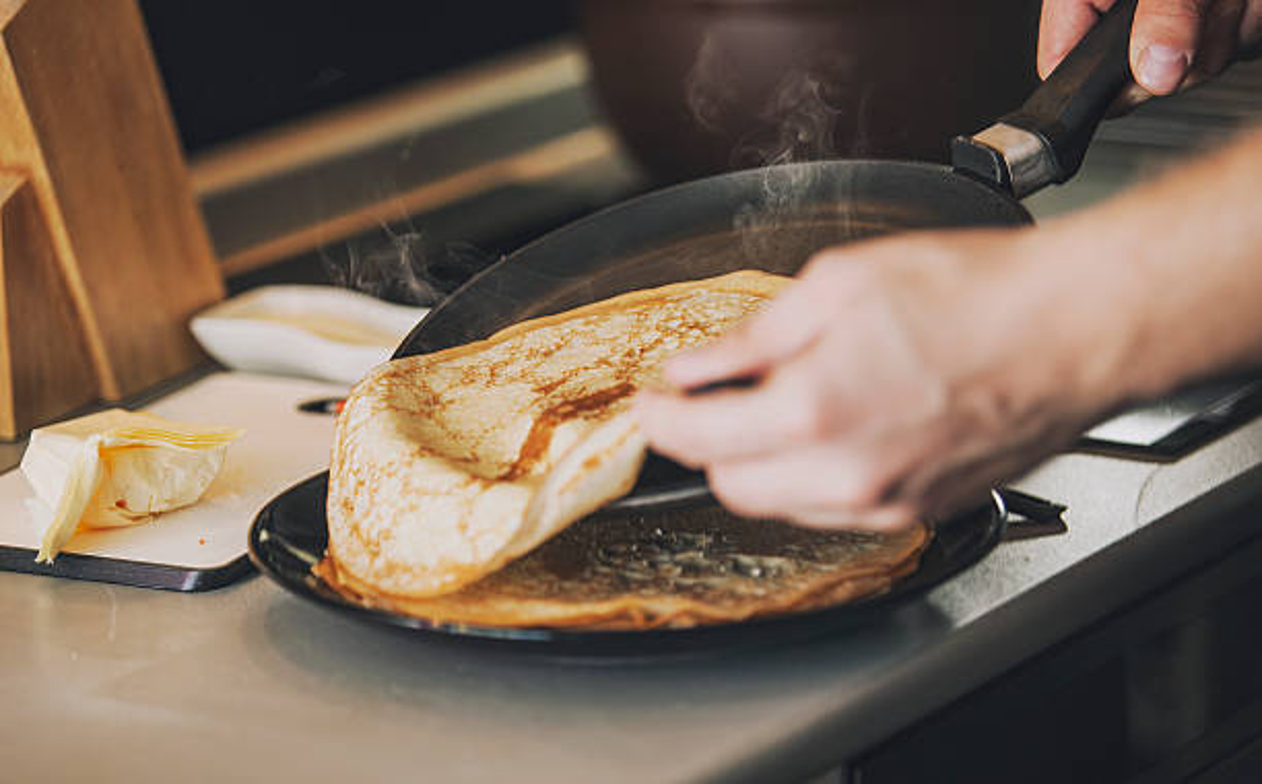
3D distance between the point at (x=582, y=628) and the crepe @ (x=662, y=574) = 5.0 cm
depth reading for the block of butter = 91.2 cm
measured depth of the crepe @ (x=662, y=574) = 79.1 cm
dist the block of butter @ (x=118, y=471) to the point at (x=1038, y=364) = 42.2 cm
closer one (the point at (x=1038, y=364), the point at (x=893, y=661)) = The point at (x=1038, y=364)
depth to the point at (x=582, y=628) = 75.2 cm
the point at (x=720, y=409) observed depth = 67.8 cm
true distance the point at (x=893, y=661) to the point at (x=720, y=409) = 14.9 cm
